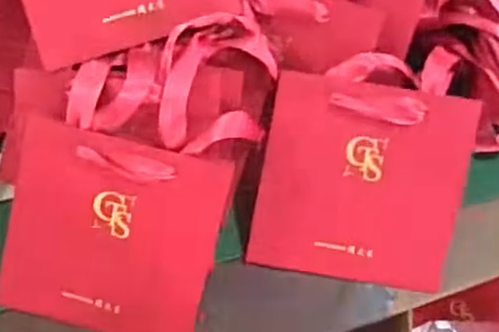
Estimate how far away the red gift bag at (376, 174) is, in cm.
46.9
